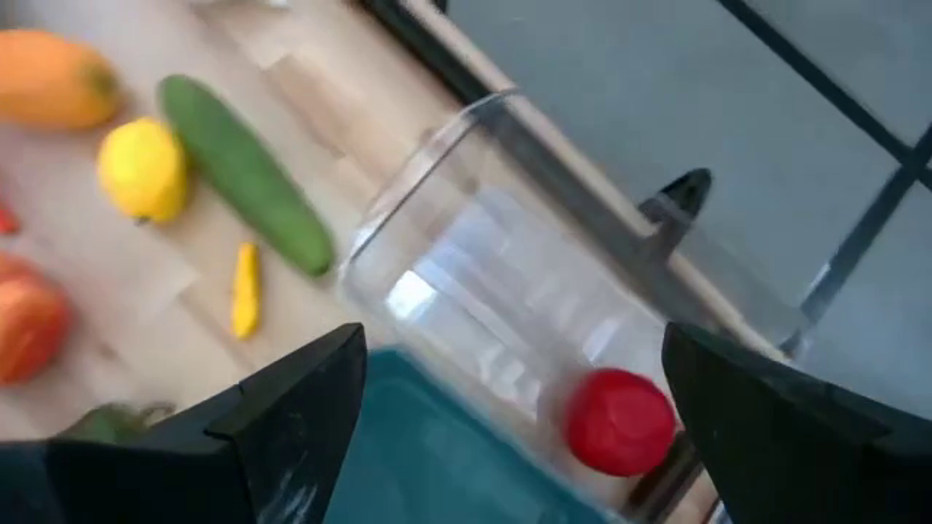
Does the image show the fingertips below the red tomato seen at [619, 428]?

No.

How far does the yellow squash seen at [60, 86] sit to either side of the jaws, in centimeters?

From here, 26.5 cm left.

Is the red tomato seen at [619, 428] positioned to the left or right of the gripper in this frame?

right

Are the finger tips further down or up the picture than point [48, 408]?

The finger tips are further up in the picture.

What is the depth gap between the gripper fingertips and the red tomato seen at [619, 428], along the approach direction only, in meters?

Roughly 0.137 m ahead of the tips.

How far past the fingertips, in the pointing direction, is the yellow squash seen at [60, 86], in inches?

8.5 in from the fingertips.

